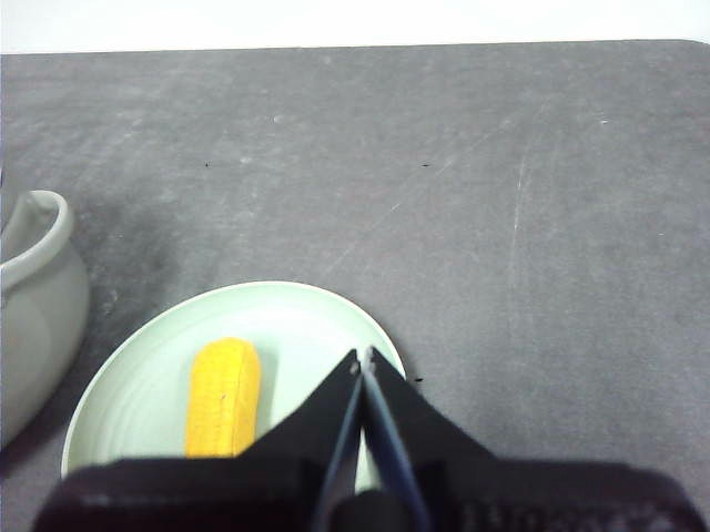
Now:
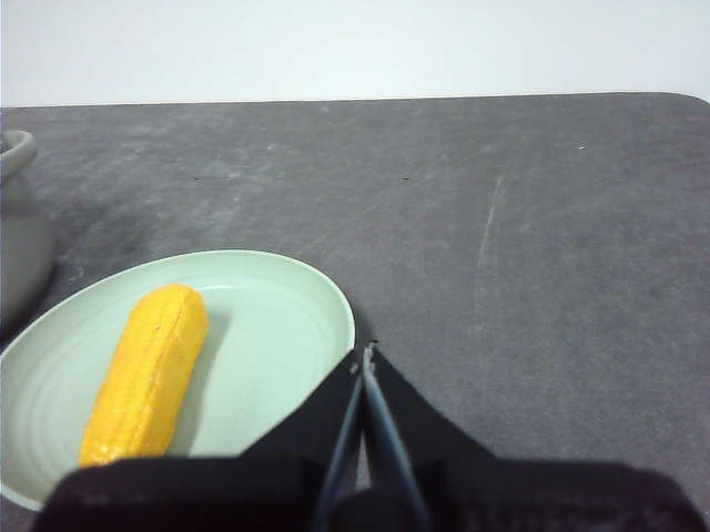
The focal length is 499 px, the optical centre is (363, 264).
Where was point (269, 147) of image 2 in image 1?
[275, 119]
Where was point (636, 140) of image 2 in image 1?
[657, 111]
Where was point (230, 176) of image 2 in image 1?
[242, 162]
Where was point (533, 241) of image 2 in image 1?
[560, 251]
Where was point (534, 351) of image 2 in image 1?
[570, 390]
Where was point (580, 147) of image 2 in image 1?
[602, 121]
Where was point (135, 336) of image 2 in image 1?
[204, 407]
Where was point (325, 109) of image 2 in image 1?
[327, 60]
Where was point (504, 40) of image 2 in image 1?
out of view
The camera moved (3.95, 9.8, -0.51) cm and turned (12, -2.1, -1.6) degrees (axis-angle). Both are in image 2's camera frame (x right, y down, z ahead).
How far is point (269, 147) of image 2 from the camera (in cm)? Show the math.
Match in image 1: (275, 119)
Lens distortion: small
Without the rotation = (275, 119) rotated by (-12, 2.1, 1.6) degrees = (299, 226)
Disparity in y = 226 - 147 = 79 px
Pixels from centre = 226 - 264 = -38 px
Depth = (focal length * move down - pixels from centre * move ahead) / disparity = (499 * 9.8 - (-38) * (-0.51)) / 79 = (4890.2 - 19.38) / 79 = 4870.82 / 79 = 61.7 cm
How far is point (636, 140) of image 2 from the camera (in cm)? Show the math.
Match in image 1: (657, 111)
Lens distortion: small
Without the rotation = (657, 111) rotated by (-12, 2.1, 1.6) degrees = (673, 226)
Disparity in y = 226 - 140 = 86 px
Pixels from centre = 226 - 264 = -38 px
Depth = (focal length * move down - pixels from centre * move ahead) / disparity = (499 * 9.8 - (-38) * (-0.51)) / 86 = (4890.2 - 19.38) / 86 = 4870.82 / 86 = 56.6 cm
